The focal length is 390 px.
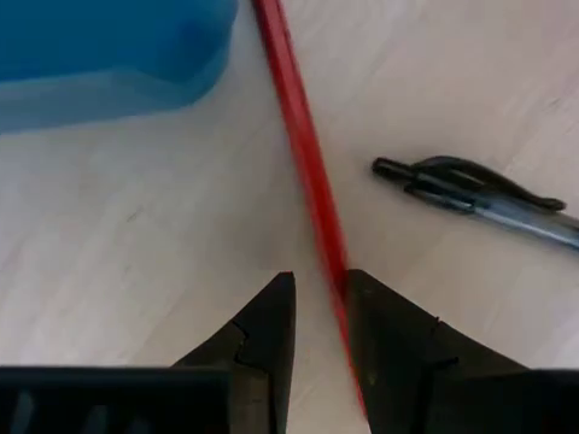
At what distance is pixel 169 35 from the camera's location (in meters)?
0.100

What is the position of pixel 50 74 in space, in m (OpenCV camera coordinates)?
(-0.060, -0.036, 0.095)

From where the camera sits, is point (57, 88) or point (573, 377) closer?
point (573, 377)

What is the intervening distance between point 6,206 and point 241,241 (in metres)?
0.064

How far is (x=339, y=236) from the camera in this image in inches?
4.27

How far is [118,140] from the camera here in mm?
101

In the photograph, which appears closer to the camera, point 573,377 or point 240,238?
point 573,377

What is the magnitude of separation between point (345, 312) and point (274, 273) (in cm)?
2.9

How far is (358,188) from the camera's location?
0.108 m

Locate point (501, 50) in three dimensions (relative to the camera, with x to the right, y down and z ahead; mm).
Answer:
(57, -45, 107)

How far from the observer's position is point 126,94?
9.9 centimetres

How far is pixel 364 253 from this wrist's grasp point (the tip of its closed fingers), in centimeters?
1.8

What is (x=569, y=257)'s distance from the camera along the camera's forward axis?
4.54 inches

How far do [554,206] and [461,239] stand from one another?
0.087 ft

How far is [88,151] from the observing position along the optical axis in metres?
0.101

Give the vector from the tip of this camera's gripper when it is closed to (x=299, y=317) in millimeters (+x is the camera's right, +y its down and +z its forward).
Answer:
(-3, 9, 2)

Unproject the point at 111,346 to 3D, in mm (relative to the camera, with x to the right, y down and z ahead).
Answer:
(-51, 37, 109)

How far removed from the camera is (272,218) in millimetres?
107

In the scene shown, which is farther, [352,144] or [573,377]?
[352,144]

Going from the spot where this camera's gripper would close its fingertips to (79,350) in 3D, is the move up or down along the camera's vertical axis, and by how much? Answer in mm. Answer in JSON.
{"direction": "down", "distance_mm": 18}

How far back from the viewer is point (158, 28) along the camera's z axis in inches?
3.92

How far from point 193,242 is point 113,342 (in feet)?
0.122

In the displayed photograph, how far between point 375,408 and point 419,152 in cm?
6.6

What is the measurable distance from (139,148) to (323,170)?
0.050 metres

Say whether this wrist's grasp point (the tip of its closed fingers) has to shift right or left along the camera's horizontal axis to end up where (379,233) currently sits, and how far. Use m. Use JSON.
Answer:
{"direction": "right", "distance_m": 0.019}
